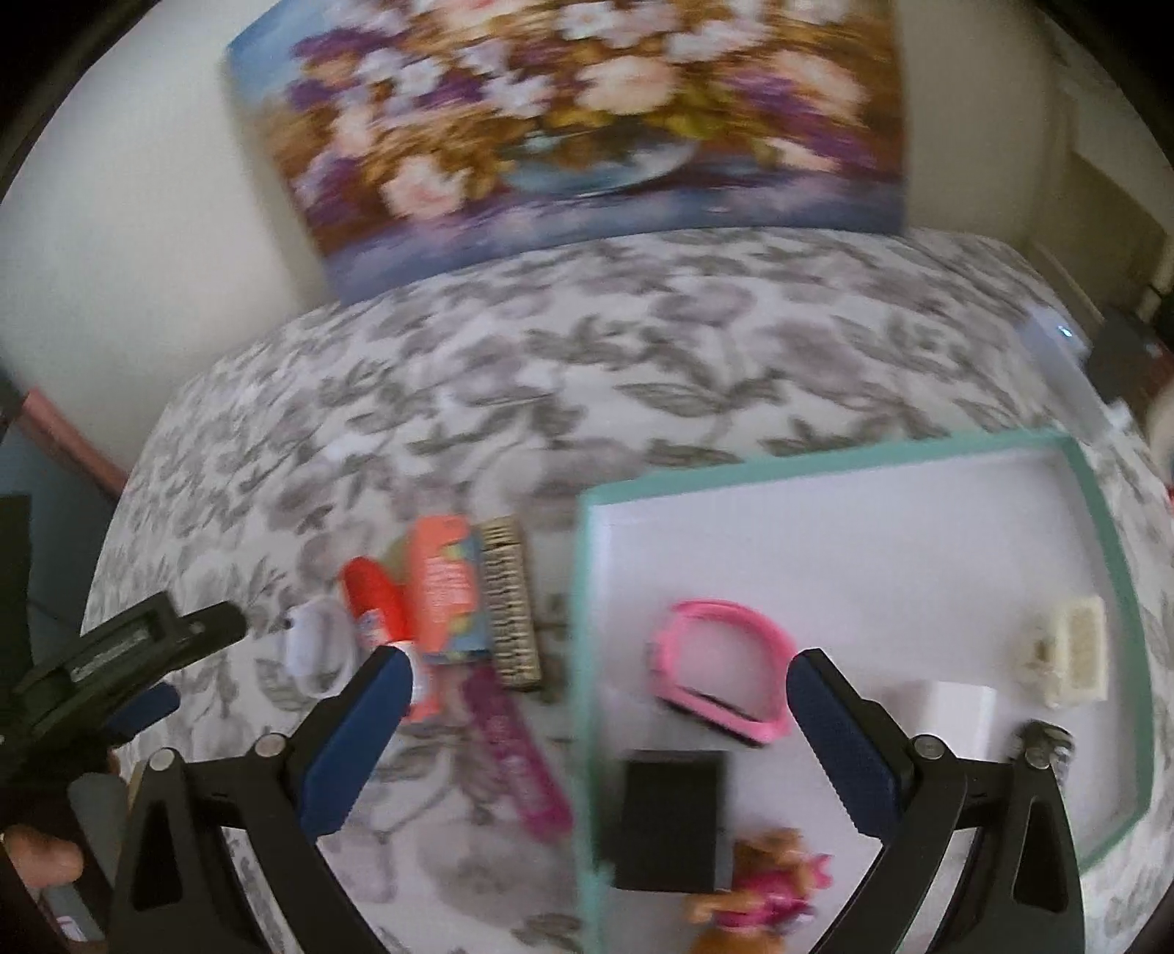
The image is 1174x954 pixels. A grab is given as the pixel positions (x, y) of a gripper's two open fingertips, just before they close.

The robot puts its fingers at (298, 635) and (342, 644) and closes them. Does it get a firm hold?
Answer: Yes

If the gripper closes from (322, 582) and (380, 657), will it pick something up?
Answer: No

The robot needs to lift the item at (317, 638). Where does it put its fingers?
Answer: [[298, 594], [348, 669]]

